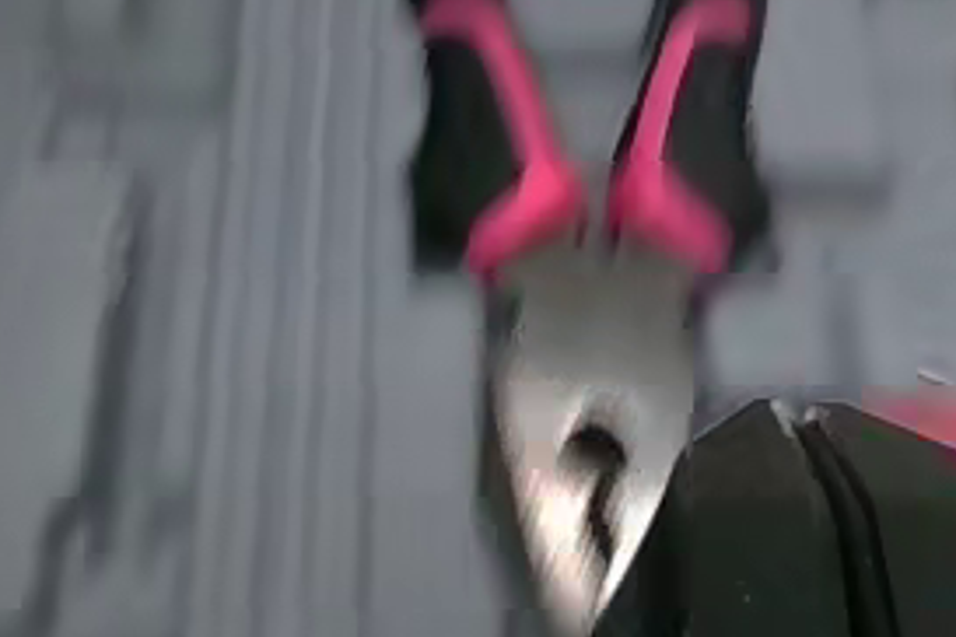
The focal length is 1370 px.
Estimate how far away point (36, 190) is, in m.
0.18
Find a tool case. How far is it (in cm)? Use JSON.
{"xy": [43, 565], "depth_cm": 15.9}
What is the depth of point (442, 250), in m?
0.18
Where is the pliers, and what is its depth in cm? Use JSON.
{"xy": [597, 309], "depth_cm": 17.6}
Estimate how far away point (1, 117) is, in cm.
18.9
